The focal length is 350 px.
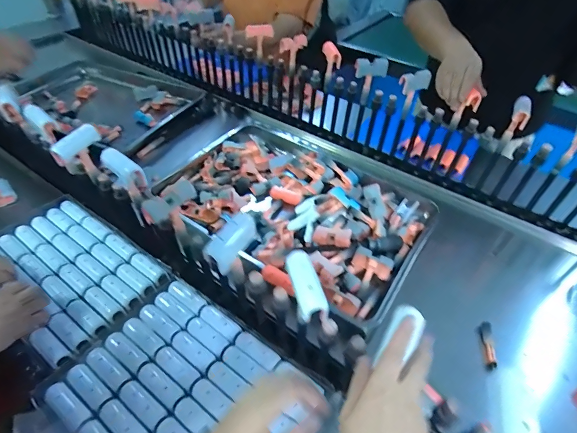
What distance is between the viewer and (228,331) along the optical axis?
570 millimetres

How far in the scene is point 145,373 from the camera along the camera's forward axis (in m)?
0.517

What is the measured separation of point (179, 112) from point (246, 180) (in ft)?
1.098

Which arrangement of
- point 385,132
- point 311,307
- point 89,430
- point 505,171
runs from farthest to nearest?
point 385,132 → point 505,171 → point 89,430 → point 311,307

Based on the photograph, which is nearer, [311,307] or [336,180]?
[311,307]

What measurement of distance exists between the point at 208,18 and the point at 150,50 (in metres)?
0.365

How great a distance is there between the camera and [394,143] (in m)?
0.914

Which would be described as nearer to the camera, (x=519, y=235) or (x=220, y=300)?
(x=220, y=300)

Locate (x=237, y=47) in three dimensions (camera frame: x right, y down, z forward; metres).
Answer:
(-0.148, -0.492, 1.015)

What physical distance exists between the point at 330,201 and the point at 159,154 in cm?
53.7

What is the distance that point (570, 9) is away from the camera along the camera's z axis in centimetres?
80.0

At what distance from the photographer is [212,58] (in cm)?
111.9

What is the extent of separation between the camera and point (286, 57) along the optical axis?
92.2 cm

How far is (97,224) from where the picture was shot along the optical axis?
726 mm

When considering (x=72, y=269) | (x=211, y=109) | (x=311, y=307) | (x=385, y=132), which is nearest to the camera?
(x=311, y=307)

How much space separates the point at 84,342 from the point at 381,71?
0.821 m

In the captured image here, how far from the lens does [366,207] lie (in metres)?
0.794

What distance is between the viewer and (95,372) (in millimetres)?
524

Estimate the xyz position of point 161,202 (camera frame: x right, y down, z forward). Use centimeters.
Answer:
(-17.0, -1.9, 46.6)

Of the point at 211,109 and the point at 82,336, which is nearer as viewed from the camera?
the point at 82,336

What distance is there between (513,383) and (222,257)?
32.0 cm

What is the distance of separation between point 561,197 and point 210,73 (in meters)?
1.058

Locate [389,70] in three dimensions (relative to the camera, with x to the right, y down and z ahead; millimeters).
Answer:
(241, -349, 834)
